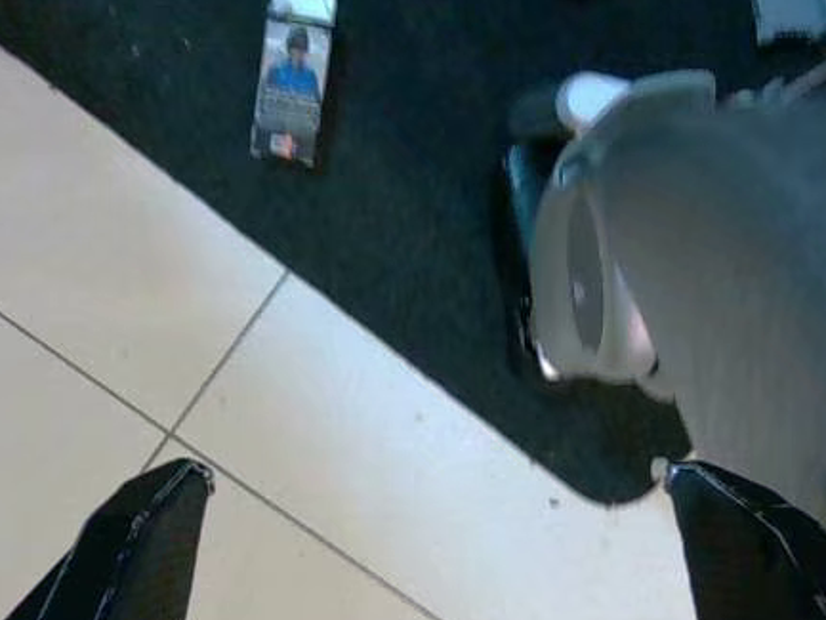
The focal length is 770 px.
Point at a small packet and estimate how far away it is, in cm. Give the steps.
Pixel: (294, 69)
Endpoints: (260, 65), (328, 74)
Span in pixels = √((328 - 260)² + (74 - 65)²) = 69 px
Real span ≈ 5.2 cm
Depth = focal length × real span / span in pixels = 770 × 5.2 / 69 = 58.0 cm
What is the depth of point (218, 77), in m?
0.58
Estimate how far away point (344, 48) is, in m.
0.57
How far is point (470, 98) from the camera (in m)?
0.58
